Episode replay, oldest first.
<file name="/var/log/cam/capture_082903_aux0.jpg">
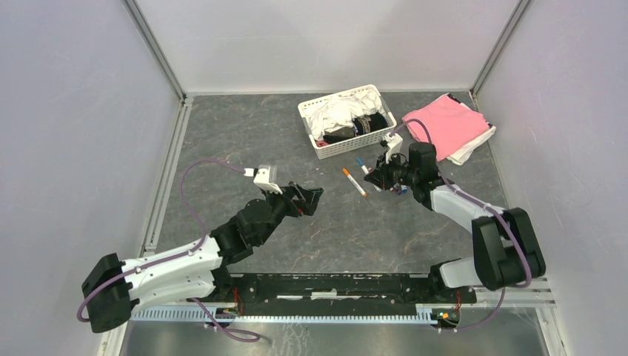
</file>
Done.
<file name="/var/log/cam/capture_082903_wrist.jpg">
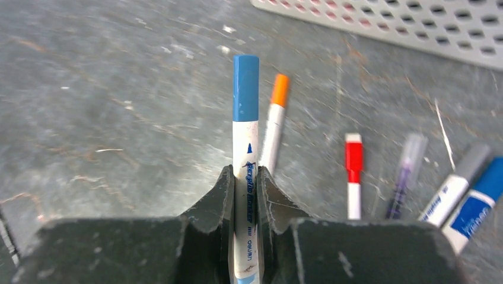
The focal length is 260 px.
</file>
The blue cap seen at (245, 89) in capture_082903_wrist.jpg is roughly 1.2cm across.
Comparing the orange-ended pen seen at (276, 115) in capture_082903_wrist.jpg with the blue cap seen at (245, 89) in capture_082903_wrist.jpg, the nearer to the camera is the blue cap.
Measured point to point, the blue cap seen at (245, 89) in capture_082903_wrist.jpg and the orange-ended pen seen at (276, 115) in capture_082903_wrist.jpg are 11.9cm apart.
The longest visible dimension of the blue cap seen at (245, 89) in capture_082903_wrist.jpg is 3.0cm.
